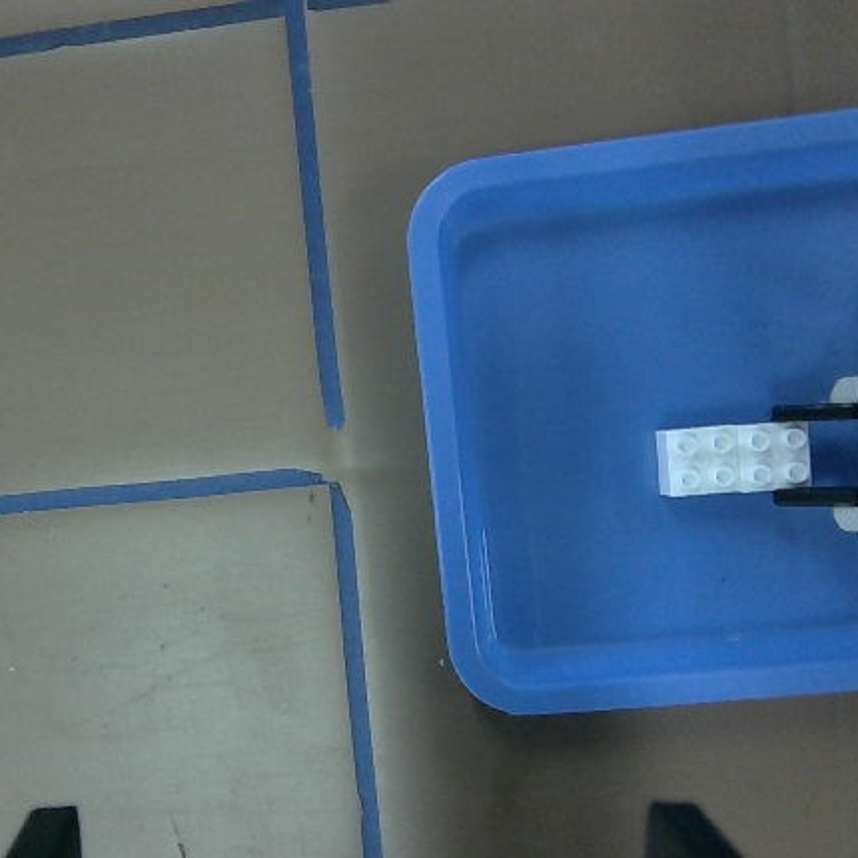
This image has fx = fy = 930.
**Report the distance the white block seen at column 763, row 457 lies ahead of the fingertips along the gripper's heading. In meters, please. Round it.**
0.28 meters.

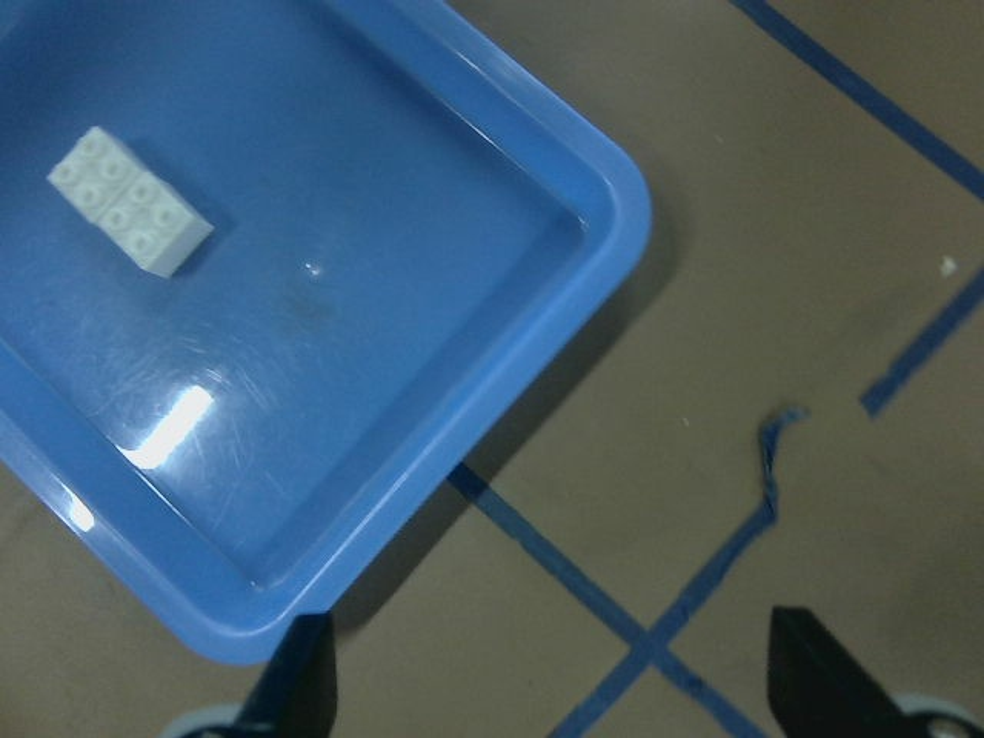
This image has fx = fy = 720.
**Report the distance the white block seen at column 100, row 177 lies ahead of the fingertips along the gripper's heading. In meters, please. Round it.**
0.17 meters.

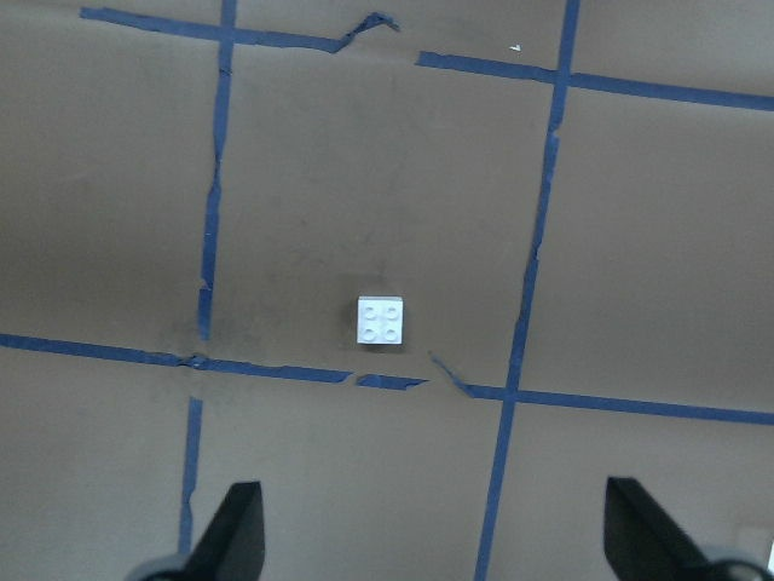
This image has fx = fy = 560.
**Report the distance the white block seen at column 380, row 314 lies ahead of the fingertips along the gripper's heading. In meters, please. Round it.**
0.24 meters.

